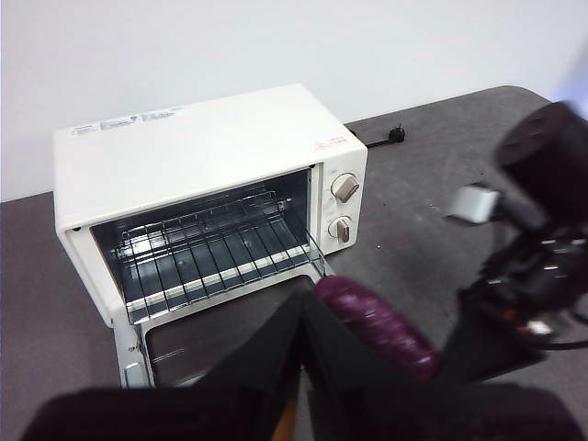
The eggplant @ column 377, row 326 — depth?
23.4 cm
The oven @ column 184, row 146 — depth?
52.0 cm
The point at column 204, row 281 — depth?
57.0 cm
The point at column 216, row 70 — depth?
77.7 cm
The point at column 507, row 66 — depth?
108.3 cm
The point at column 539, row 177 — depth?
28.7 cm
